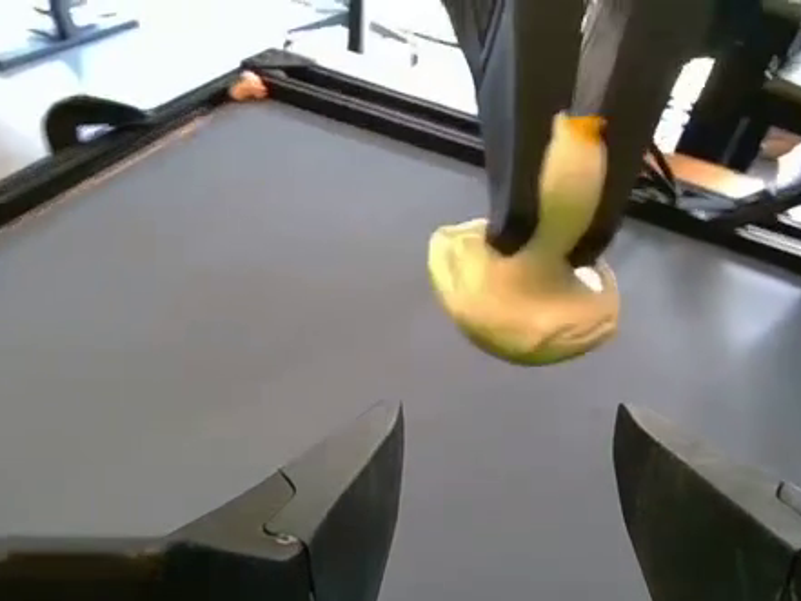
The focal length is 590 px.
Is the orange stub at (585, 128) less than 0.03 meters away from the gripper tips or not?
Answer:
No.
